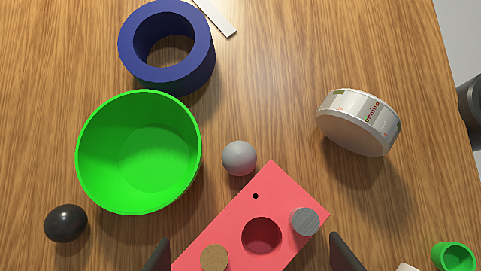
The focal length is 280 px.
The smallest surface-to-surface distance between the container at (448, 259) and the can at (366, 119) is 0.113 meters.
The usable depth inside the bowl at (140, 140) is 0.051 meters.
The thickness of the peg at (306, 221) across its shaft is 0.023 meters.
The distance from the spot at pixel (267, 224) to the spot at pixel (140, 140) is 0.184 meters.
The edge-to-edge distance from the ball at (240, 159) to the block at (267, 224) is 0.010 meters.
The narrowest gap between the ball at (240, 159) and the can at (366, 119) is 0.077 meters.
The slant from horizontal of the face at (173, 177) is 0°.
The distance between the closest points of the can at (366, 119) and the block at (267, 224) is 0.074 meters.
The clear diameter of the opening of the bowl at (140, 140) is 0.129 meters.
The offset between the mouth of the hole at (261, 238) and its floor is 0.041 meters.
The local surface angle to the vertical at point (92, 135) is 11°.
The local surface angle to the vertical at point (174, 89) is 0°.
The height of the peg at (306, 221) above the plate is 0.027 meters.
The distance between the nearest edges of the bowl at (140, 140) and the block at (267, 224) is 0.042 meters.
